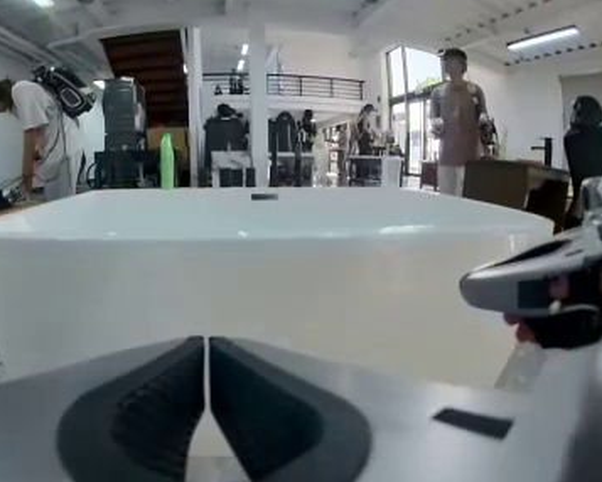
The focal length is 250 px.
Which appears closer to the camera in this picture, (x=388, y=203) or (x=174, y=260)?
(x=174, y=260)

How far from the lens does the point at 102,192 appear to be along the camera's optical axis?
2.683 feet

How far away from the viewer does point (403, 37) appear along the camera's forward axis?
3.424 meters

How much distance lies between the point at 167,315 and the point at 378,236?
35.7 centimetres

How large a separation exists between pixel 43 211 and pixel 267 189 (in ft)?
2.645

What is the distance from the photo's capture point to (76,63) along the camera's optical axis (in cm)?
238.1

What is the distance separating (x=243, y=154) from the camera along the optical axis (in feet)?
8.991

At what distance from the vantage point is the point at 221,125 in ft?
9.966

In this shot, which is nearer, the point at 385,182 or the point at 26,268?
the point at 26,268

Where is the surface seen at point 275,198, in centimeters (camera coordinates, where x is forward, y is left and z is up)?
(102.0, 9.7, 17.2)

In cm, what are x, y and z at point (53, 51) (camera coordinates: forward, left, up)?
(181.8, 324.4, 272.4)

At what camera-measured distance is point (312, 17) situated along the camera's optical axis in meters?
2.886

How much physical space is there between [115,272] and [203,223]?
64.4 cm

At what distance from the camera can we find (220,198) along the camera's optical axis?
0.951 m

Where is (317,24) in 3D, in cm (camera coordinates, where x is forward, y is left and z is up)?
(294.9, -45.3, 295.9)

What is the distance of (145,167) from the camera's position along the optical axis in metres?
2.566

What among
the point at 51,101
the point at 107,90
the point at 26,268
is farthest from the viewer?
the point at 107,90

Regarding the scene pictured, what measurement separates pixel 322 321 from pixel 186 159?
320.4 cm

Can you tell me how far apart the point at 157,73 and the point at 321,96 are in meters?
6.253

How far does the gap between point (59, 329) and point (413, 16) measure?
4766mm

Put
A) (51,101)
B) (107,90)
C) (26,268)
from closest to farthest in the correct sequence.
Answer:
(26,268), (51,101), (107,90)

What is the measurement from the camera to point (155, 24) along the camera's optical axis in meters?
2.189

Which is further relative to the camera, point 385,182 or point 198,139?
point 198,139
